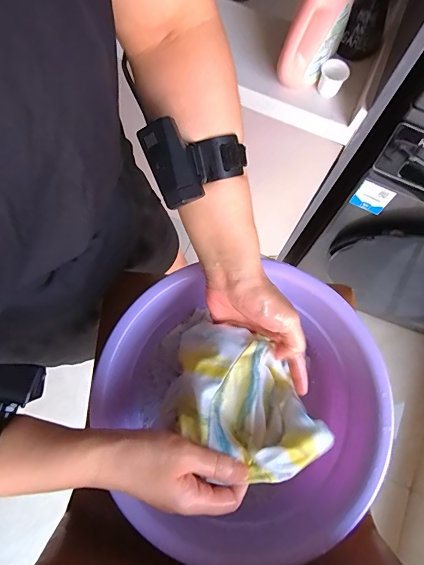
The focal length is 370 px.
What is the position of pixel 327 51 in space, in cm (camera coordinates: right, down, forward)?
(18.8, -37.5, 60.7)

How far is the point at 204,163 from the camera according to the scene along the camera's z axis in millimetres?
327

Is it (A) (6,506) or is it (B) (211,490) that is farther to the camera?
(A) (6,506)

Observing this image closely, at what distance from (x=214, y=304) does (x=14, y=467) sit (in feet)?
0.693

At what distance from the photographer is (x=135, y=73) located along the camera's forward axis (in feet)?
1.054

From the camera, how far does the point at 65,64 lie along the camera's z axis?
211 mm

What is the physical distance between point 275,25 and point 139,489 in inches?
30.25

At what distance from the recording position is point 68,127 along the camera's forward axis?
0.763 feet

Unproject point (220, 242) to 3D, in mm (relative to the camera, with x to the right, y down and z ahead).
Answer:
(8, -37, 343)

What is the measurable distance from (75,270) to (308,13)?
0.491 metres

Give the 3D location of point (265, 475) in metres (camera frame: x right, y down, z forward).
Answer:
(0.048, 0.171, 0.331)

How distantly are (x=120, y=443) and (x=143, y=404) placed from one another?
0.582ft

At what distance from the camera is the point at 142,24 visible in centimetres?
28.1

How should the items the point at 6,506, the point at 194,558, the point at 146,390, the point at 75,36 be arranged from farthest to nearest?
the point at 6,506, the point at 146,390, the point at 194,558, the point at 75,36

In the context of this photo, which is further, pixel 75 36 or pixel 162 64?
pixel 162 64

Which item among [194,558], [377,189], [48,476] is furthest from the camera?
[377,189]

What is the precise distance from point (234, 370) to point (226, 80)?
26.4 centimetres

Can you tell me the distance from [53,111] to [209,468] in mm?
285

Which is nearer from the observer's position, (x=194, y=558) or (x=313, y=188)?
(x=194, y=558)

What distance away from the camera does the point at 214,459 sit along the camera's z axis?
1.039ft

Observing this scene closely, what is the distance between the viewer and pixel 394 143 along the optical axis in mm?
643

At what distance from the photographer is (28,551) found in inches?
44.99

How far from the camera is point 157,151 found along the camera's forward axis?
298 millimetres
